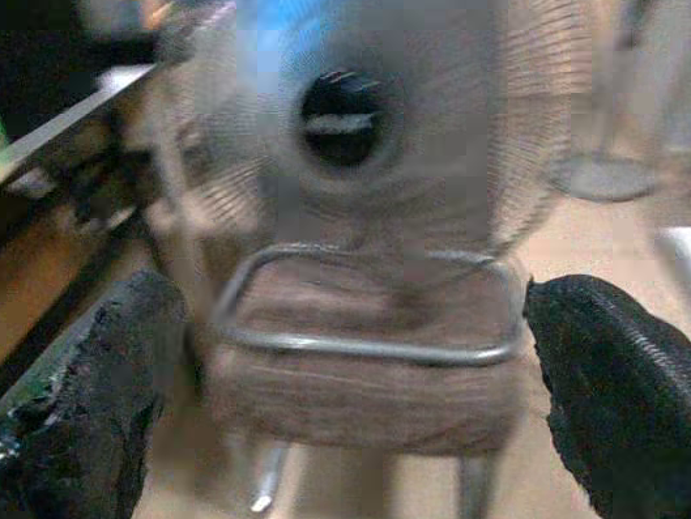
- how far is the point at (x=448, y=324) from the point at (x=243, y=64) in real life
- 38.5 centimetres.
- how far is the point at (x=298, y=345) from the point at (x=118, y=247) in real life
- 37.2 centimetres.
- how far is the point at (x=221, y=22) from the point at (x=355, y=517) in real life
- 75.2 centimetres.
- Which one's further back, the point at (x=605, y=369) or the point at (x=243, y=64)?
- The point at (x=243, y=64).
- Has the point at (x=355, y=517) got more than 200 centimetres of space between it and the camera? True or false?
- False.
